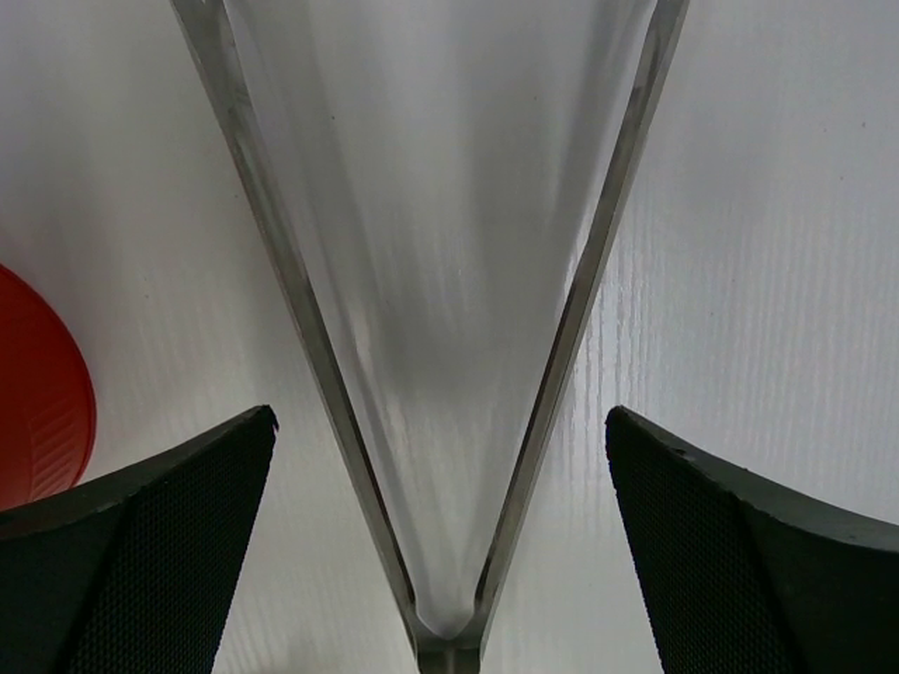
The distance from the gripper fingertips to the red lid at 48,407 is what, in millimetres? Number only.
112
